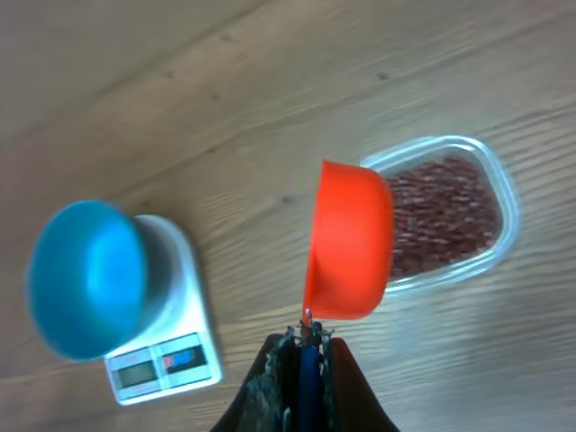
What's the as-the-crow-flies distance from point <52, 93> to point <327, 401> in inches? ~28.3 inches
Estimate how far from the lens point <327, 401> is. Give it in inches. ~2.7 inches
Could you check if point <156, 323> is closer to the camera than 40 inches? Yes
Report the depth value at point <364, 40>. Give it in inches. ~16.9 inches
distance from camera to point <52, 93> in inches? ~25.1 inches
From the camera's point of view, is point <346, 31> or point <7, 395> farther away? Point <7, 395>
